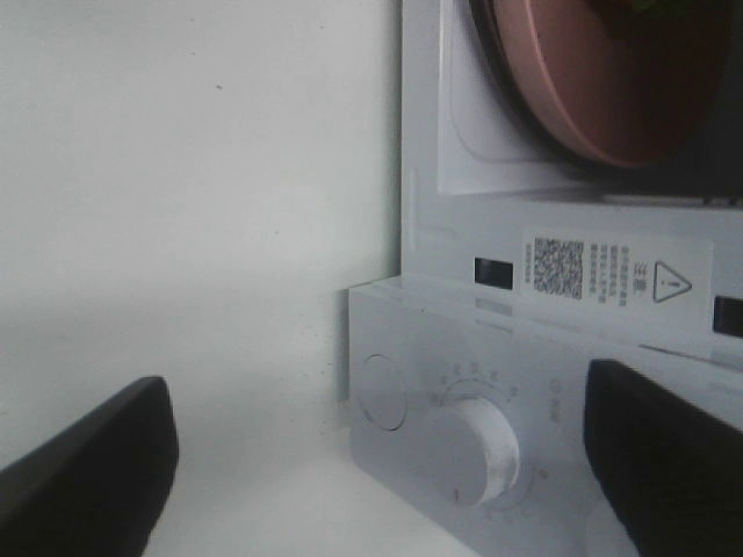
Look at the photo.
Would you need to slide right to line up with the dial near (470, 446)? Answer yes or no.
Yes
The round button near (380, 389) — how far ahead of the fingertips along the approach axis (m)? Round it.
0.11m
In gripper-forward terms, how far away is the dial near (470, 446) from the tips (m)? Round it.
0.07m
